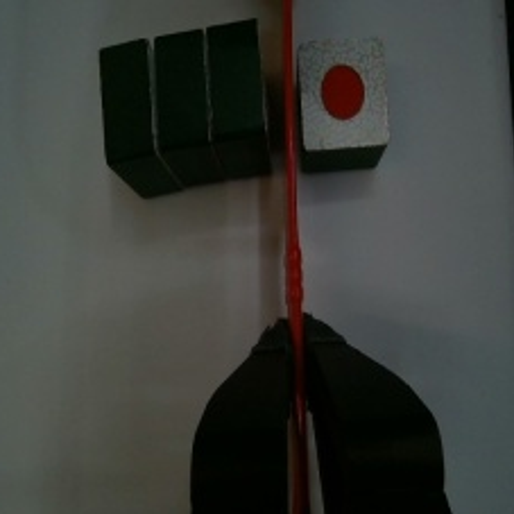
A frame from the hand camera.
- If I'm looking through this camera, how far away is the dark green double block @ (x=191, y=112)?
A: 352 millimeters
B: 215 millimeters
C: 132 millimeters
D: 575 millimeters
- C
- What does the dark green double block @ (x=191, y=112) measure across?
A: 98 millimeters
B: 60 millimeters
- B
